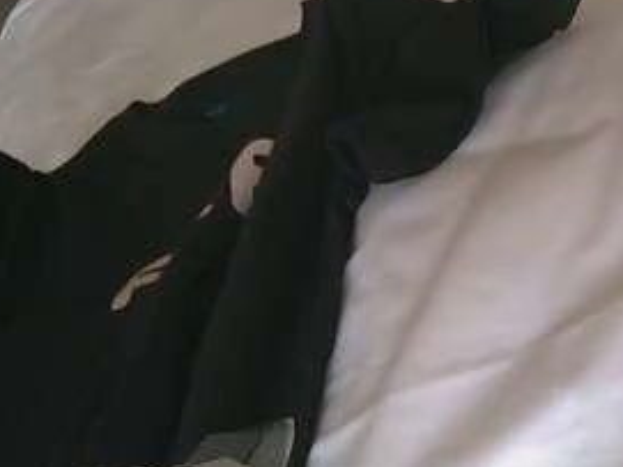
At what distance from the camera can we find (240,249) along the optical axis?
16.68 inches

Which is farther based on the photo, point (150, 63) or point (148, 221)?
point (150, 63)

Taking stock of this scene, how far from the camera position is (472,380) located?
31.1 cm

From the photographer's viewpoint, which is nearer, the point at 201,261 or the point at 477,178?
the point at 477,178

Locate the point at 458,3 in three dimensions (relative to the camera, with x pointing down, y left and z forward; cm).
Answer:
(-11.0, -7.0, 42.3)

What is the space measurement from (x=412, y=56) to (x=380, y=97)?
0.03 metres

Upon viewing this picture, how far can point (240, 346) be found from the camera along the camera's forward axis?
375 millimetres

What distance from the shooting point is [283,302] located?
0.39 metres

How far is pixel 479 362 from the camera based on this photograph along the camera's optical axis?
0.32 metres

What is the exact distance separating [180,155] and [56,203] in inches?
4.46

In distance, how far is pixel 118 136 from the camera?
72.0 cm

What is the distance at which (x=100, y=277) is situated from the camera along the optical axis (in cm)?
58.7

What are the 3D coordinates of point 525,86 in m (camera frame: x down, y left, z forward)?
(-0.070, -0.101, 0.416)

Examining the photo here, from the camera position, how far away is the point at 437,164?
0.41 metres

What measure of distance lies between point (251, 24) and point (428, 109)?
0.39 m

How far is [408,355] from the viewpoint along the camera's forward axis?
1.115 feet

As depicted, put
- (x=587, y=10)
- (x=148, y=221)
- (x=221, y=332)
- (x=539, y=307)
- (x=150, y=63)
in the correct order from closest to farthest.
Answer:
(x=539, y=307)
(x=221, y=332)
(x=587, y=10)
(x=148, y=221)
(x=150, y=63)

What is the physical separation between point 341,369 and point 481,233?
3.07 inches

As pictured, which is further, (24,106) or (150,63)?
(24,106)

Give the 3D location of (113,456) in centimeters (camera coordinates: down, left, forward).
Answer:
(9.3, 8.0, 39.4)

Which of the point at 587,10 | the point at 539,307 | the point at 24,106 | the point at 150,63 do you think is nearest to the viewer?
the point at 539,307

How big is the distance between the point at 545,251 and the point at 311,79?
0.780 ft

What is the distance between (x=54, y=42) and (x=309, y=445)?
36.66 inches
